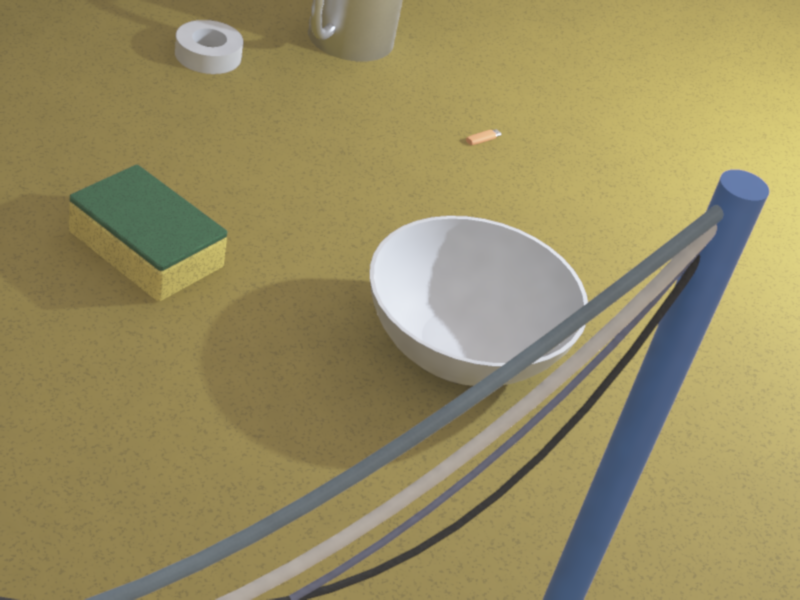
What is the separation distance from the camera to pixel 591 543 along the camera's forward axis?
0.60 meters

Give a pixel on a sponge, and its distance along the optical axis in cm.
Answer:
(147,231), 96.8 cm

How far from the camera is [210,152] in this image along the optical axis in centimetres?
111.3

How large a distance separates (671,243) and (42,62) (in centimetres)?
82.9

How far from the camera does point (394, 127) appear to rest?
119.0cm

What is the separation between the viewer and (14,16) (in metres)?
1.21

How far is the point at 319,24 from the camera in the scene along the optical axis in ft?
3.96

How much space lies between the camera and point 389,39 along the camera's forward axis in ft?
4.15

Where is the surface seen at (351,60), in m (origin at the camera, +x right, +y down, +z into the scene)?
(-0.046, -0.229, 1.260)

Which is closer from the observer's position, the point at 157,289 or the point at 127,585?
the point at 127,585

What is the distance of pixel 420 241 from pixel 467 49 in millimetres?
375

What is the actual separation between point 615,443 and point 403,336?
0.36m

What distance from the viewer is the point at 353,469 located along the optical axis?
463 mm

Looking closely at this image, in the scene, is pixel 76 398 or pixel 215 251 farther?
pixel 215 251

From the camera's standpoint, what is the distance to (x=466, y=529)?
2.823 ft

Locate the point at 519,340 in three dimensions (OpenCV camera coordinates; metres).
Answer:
(0.090, 0.031, 0.997)

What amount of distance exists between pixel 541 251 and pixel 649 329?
0.50 metres

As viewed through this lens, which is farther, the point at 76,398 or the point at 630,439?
the point at 76,398
